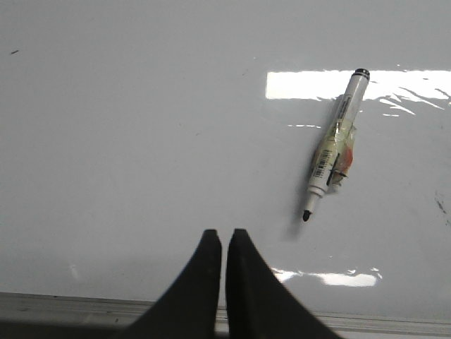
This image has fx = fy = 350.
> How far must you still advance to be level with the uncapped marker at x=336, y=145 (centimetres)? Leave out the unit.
15.8
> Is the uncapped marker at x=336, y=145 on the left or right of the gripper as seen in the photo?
right
